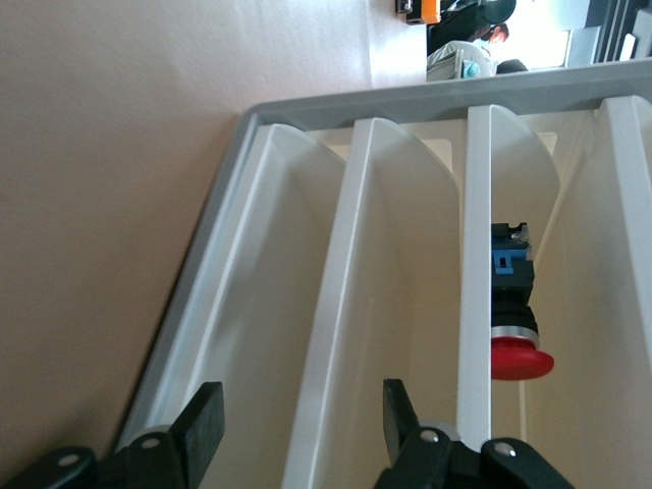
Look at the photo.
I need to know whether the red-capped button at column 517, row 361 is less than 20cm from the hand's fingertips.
Yes.

